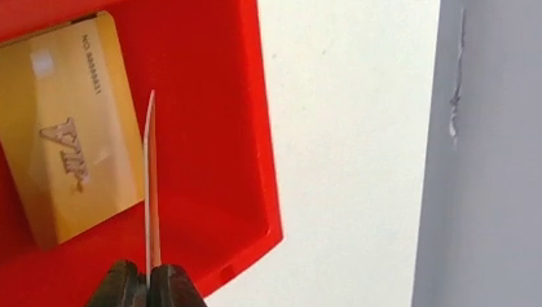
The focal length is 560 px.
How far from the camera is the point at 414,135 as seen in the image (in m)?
0.463

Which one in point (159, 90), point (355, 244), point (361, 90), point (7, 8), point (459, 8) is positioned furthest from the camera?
point (459, 8)

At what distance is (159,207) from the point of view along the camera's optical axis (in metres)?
0.246

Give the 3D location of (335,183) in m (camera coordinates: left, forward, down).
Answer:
(-0.042, 0.396, 0.021)

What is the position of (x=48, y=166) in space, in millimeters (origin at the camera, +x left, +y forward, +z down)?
(92, 219, 5)

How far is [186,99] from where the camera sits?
222 mm

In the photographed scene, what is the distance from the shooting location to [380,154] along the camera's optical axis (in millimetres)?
431

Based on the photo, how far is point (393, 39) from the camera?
1.362 feet

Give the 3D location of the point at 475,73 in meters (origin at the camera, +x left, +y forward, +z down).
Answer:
(-0.154, 0.480, -0.061)

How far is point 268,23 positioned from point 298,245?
0.476 ft

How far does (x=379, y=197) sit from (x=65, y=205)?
27.1 centimetres

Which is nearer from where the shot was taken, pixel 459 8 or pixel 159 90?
pixel 159 90

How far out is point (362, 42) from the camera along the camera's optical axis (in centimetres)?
38.9

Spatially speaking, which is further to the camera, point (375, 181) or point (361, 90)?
point (375, 181)

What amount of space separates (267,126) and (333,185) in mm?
189

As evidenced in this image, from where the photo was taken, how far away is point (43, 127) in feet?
0.704

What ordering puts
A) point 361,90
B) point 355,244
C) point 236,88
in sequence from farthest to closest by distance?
point 355,244, point 361,90, point 236,88

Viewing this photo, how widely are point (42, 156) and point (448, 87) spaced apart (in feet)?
1.170

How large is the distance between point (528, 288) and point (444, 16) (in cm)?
21.9

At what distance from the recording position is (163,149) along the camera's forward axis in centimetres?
24.3

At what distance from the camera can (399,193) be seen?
1.516 feet

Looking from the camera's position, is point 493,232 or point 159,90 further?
point 493,232
